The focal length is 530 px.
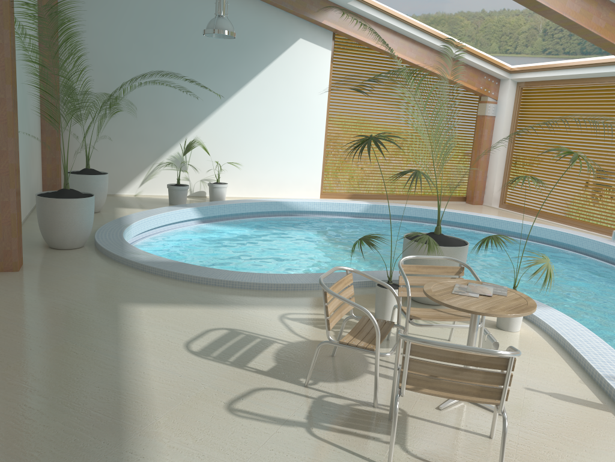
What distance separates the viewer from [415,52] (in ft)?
39.1

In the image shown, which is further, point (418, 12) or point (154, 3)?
point (418, 12)

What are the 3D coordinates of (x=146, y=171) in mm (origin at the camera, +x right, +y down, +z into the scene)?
(-3271, -1200, 10804)

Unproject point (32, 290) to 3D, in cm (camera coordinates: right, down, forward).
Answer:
(-258, 55, 499)

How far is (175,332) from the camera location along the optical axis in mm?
4268

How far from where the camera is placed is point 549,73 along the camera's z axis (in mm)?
11403

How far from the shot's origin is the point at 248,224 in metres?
10.1

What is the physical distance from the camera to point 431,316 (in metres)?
4.04

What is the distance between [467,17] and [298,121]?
9.20 m

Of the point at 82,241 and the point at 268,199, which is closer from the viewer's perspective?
the point at 82,241

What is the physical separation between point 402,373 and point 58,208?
4.93m

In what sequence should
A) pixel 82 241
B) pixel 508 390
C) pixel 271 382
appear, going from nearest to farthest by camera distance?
1. pixel 508 390
2. pixel 271 382
3. pixel 82 241

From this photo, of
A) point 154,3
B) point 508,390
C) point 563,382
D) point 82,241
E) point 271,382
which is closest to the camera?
point 508,390

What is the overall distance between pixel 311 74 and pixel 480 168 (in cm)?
484

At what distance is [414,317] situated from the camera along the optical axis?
13.0 feet

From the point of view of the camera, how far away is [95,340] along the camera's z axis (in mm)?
4018

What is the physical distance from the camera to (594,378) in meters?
3.97

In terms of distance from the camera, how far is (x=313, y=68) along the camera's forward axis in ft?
37.8

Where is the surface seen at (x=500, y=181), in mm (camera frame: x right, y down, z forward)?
(4735, -1200, 13061)

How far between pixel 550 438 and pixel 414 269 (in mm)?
1554

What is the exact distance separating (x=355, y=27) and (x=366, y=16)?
30cm

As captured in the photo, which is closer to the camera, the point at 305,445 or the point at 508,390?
the point at 508,390

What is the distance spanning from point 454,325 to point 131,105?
8.56 metres
